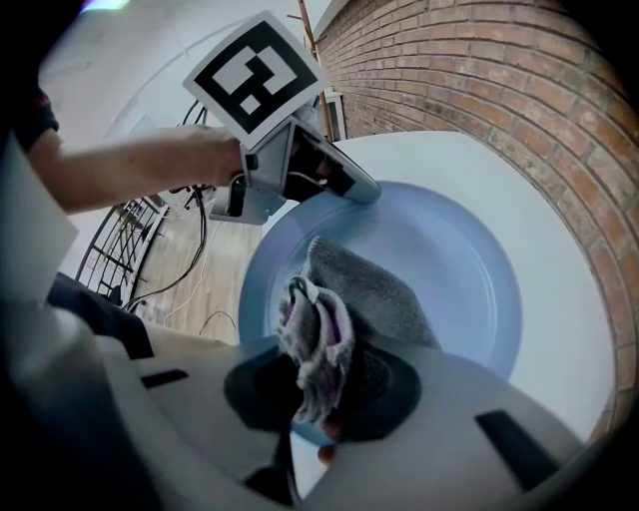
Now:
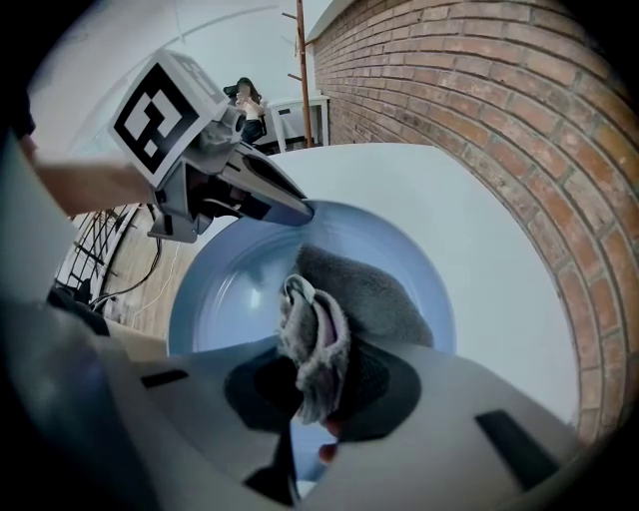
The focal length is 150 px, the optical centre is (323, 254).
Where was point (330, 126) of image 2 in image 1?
[347, 121]
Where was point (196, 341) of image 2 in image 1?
[269, 329]
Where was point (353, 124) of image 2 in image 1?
[372, 117]
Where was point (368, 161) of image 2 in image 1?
[407, 148]
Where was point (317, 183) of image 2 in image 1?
[365, 170]
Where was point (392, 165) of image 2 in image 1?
[430, 151]
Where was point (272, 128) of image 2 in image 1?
hidden
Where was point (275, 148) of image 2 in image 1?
hidden
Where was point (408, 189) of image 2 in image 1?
[450, 172]
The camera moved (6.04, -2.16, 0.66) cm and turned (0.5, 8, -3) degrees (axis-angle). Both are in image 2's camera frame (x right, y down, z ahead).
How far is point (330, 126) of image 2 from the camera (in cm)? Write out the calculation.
Match in image 1: (347, 121)
Lens distortion: too large to triangulate
Depth ≈ 133.3 cm
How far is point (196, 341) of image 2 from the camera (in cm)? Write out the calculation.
Match in image 1: (269, 329)
Lens distortion: too large to triangulate
Depth ≈ 12.1 cm
